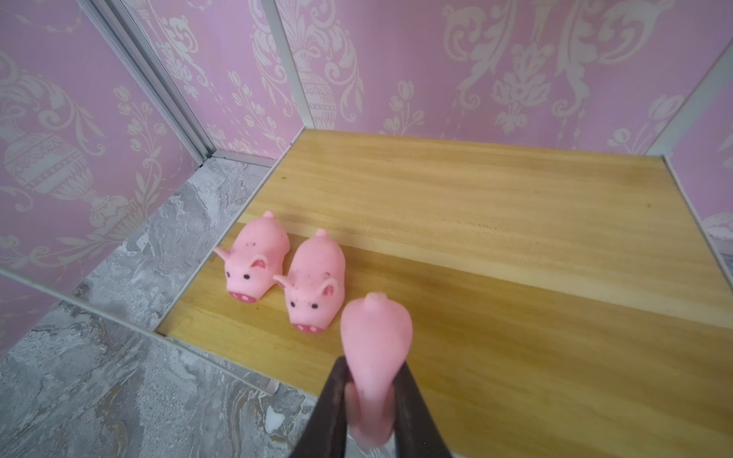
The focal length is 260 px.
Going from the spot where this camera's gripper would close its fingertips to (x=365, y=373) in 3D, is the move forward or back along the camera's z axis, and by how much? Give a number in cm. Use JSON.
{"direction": "back", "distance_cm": 1.8}

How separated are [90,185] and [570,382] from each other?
26.00 inches

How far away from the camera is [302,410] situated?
259 mm

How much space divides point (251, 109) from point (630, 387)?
550 mm

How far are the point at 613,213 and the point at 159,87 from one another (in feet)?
2.196

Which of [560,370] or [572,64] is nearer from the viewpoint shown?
[560,370]

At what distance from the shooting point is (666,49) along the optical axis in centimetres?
22.5

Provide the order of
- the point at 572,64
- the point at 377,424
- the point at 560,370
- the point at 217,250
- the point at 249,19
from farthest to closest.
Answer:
the point at 249,19, the point at 572,64, the point at 217,250, the point at 560,370, the point at 377,424

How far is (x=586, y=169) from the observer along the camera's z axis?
184 mm

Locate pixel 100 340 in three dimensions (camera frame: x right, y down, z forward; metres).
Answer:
(-0.343, 0.138, 0.330)

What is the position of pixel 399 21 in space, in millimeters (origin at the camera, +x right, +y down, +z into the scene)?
(36, -211, 285)

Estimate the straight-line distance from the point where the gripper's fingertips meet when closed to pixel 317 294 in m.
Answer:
0.043

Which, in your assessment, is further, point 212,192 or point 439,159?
point 212,192

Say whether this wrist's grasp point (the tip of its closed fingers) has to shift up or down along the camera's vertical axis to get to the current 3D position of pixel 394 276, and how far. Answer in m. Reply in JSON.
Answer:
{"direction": "up", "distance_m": 0.022}

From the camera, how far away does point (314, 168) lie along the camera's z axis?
22.4 cm

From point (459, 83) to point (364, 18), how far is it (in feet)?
0.428

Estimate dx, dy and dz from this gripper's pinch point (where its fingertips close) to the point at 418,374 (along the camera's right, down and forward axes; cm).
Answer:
(2.4, 1.5, 2.6)

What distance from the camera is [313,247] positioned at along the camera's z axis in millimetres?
141

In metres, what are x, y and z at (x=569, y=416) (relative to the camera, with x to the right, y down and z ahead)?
(0.083, 0.074, 0.105)

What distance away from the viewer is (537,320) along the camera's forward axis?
129mm

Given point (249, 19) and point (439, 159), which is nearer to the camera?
point (439, 159)

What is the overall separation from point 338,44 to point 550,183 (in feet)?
0.950

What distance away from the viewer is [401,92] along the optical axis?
0.341 m

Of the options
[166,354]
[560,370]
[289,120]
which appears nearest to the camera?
[560,370]

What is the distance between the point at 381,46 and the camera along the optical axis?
1.015ft

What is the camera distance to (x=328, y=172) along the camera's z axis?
0.217 meters

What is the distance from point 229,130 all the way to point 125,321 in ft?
1.201
